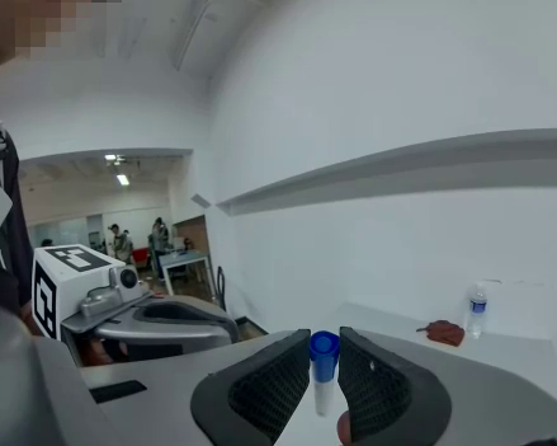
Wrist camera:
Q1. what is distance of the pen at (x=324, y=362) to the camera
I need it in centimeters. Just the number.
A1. 10.0

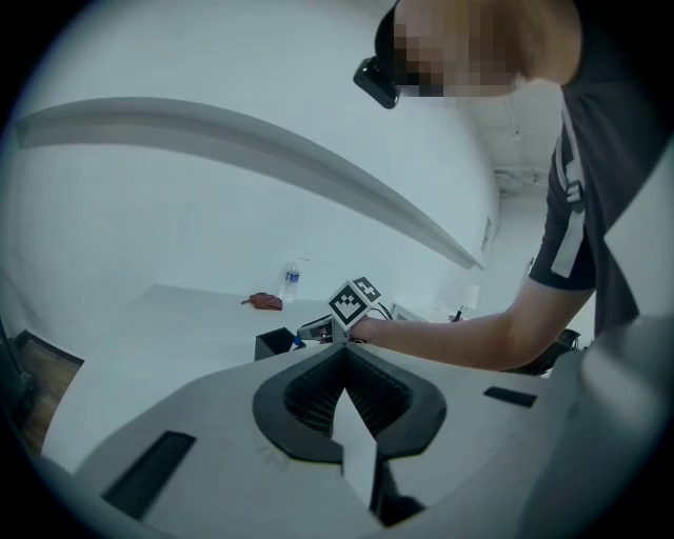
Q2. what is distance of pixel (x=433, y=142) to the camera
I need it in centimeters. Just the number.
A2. 81.8

